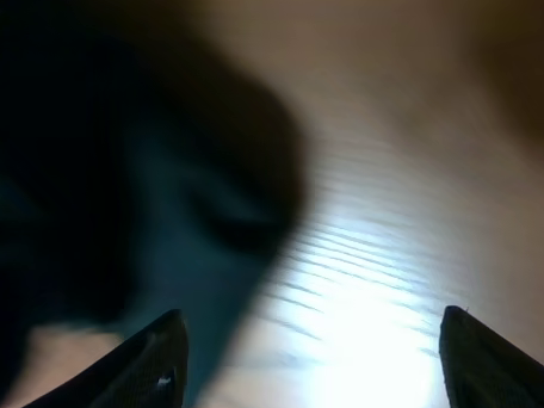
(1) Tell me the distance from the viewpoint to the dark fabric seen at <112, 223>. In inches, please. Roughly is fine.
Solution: 9 inches
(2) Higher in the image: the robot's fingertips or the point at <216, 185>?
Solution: the point at <216, 185>
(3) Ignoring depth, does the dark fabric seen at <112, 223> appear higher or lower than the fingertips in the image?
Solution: higher
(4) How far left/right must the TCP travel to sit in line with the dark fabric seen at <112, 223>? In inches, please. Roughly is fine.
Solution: 4 inches to the left
